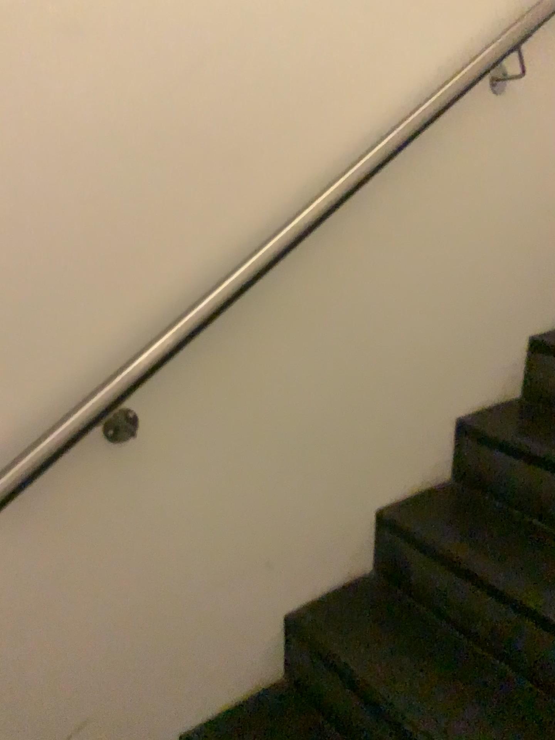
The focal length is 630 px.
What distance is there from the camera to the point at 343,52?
110 cm

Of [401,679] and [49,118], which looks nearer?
[49,118]

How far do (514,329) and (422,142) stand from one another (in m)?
0.61

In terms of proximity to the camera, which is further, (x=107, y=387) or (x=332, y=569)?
(x=332, y=569)

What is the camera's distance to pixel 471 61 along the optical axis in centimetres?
122

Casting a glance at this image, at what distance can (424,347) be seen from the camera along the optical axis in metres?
1.46

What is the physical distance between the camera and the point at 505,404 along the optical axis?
168cm

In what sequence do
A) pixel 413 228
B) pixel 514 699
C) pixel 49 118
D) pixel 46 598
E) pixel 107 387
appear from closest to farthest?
pixel 49 118
pixel 107 387
pixel 46 598
pixel 514 699
pixel 413 228

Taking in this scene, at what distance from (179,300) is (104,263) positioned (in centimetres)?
14

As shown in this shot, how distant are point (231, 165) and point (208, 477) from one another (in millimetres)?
553

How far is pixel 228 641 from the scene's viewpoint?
130 centimetres

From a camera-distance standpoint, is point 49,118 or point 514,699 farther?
point 514,699

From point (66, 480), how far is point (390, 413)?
2.45 ft

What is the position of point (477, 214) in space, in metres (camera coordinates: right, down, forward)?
(0.46, -0.34, 1.45)

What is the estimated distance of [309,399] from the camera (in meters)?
1.26

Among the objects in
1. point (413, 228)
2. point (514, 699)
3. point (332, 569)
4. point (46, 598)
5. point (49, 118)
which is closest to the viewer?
point (49, 118)

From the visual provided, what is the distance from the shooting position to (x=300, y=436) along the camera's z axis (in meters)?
1.27

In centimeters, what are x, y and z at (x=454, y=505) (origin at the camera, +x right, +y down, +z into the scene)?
(43, 35, 150)

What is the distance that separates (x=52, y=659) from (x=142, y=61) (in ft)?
3.15

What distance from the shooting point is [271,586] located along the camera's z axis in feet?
4.41

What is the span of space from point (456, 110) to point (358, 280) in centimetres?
44

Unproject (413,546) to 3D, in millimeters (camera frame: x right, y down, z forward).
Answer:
(309, 416, 1410)

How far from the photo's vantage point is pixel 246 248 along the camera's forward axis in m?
1.08
